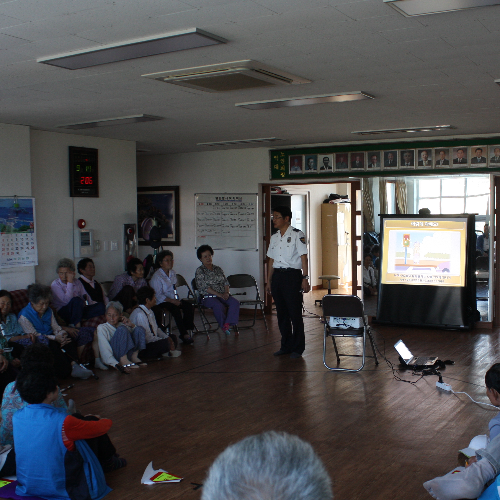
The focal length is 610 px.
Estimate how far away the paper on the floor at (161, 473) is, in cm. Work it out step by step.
Edge pixels: (148, 464), (180, 481)
Actual size ≈ 22.4 cm
Size in pixels = sqrt((180 - 148)^2 + (481 - 464)^2) = 36 px
Depth = focal length * actual size / size in pixels = 610 * 22.4 / 36 = 379.6 cm
